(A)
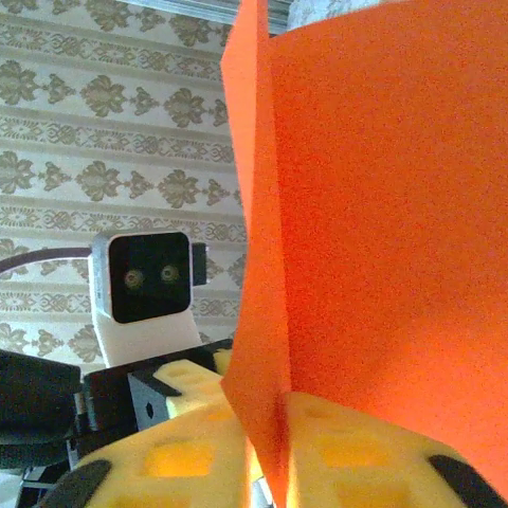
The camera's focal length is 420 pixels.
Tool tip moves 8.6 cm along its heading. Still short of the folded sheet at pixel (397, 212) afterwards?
no
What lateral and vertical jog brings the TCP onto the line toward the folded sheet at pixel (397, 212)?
4.1 cm to the right; 2.9 cm up
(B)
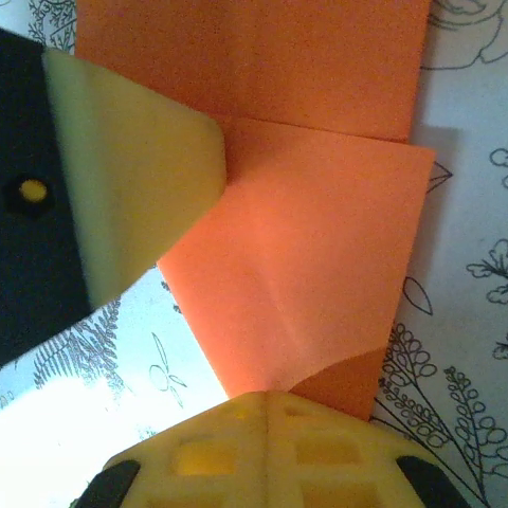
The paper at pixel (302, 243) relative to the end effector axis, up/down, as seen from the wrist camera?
4.0 cm up
